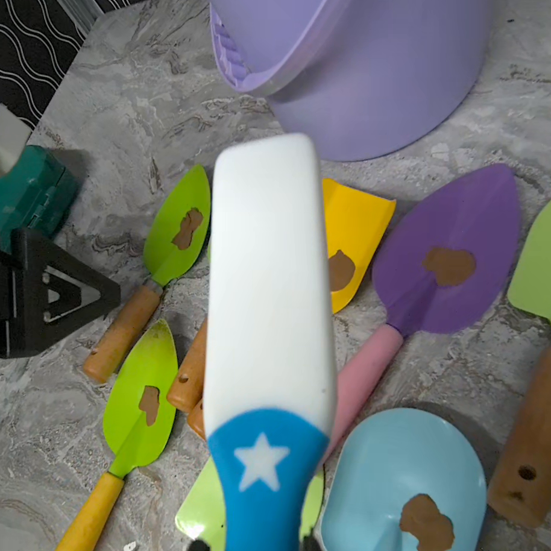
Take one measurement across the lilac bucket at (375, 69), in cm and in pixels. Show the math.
True size ≈ 17.9 cm
Edge pixels: (220, 70), (479, 70)
Size in the image = 479 - 220 = 259 px
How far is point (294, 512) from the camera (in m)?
0.078
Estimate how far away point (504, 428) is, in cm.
21.1
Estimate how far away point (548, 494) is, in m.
0.170
